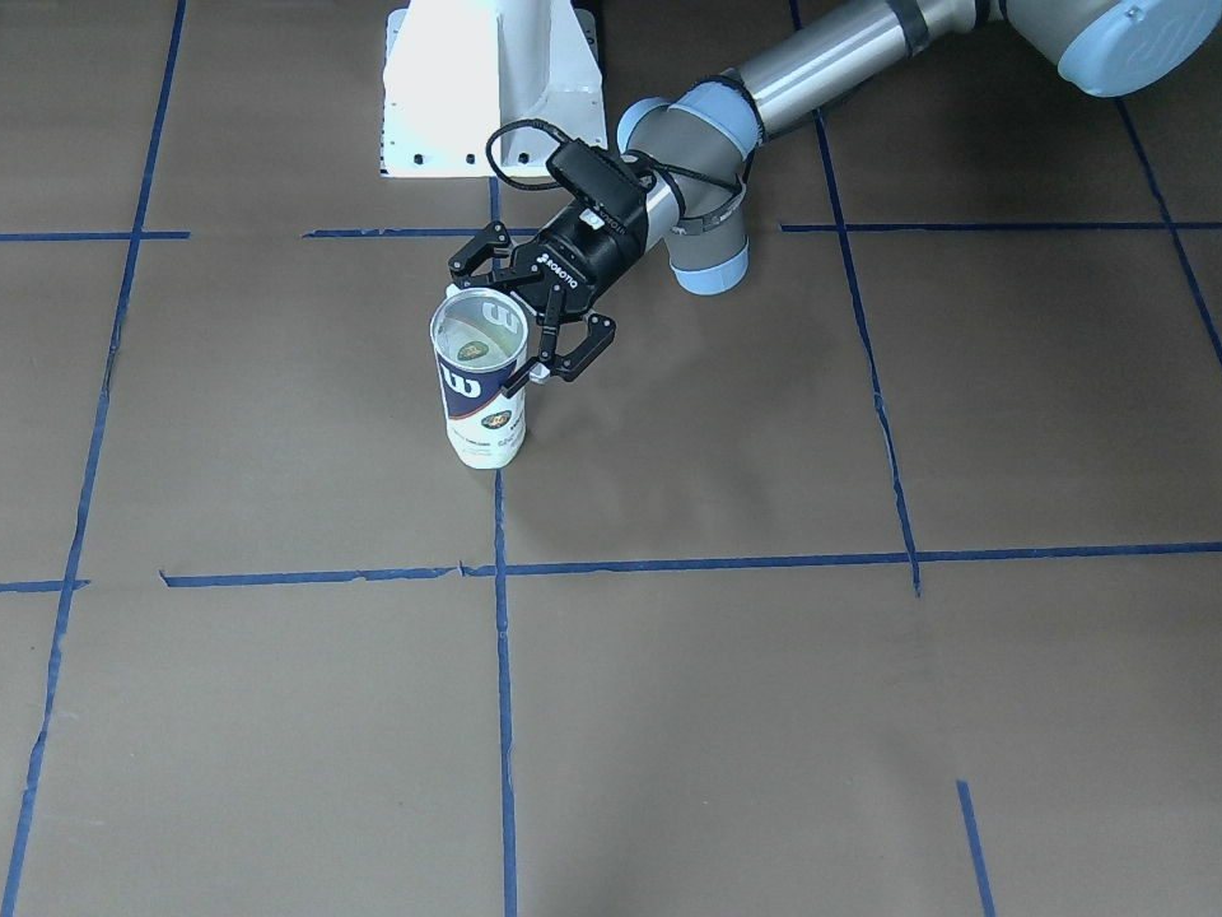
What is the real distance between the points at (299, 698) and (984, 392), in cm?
75.4
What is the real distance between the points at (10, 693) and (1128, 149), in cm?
136.4
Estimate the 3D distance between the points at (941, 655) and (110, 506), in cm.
79.9
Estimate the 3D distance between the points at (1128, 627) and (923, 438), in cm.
25.7
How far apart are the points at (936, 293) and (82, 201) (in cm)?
96.0
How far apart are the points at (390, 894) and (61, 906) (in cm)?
26.0
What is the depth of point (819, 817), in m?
0.757
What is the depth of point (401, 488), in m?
0.862
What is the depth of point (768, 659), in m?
0.811
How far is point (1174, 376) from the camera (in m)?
0.960
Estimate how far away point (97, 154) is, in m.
1.015
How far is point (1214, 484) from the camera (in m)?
0.907
